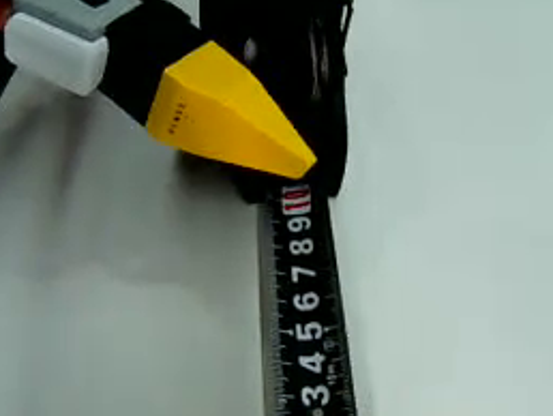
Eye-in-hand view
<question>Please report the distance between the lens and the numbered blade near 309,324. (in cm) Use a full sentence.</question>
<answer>The numbered blade near 309,324 lies at roughly 12.1 centimetres from the camera.</answer>
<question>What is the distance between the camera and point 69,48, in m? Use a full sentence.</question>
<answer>In camera coordinates, point 69,48 has a depth of 0.111 metres.</answer>
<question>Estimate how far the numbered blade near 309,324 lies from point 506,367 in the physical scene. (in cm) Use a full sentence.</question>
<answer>The Euclidean distance from point 506,367 to the numbered blade near 309,324 measures 7.3 centimetres.</answer>
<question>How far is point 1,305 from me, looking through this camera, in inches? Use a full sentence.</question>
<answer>The camera sees point 1,305 at a depth of 6.7 inches.</answer>
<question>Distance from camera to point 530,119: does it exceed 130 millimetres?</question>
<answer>Yes.</answer>
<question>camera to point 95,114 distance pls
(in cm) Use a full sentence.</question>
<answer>Along the camera's viewing axis, point 95,114 is 22.7 centimetres out.</answer>
